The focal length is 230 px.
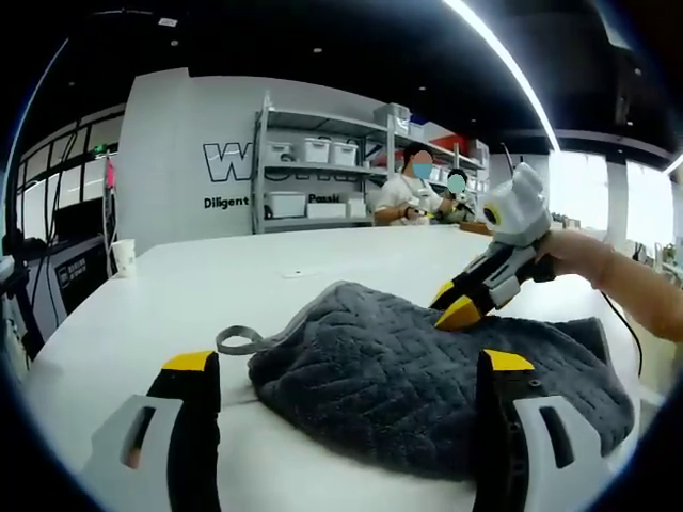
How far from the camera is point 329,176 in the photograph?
9.380ft

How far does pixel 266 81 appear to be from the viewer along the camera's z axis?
211.6 cm

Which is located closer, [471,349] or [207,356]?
[207,356]

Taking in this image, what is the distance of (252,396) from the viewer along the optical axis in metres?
0.142

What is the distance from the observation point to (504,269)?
0.621 ft

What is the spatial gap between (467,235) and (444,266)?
70.5 cm

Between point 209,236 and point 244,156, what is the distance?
1006 mm

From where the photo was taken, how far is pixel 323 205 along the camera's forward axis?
2464 mm

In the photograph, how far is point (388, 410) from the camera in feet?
0.349

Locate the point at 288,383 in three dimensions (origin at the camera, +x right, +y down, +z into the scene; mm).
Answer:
(-38, 85, 128)

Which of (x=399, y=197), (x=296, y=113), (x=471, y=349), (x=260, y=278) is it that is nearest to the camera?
(x=471, y=349)

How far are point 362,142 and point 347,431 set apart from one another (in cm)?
335.7

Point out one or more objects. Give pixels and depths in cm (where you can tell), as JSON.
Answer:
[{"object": "paper cup", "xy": [123, 256]}, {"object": "dark grey quilted towel", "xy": [427, 373], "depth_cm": 12.8}, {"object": "white table", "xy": [212, 277], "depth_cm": 39.6}]

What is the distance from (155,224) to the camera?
1.787m

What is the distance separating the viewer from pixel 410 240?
854 millimetres

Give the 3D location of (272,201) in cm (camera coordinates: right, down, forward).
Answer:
(-74.8, -54.8, 218.4)

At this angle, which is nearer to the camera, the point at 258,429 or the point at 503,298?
the point at 258,429

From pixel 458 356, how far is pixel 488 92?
3.966 metres
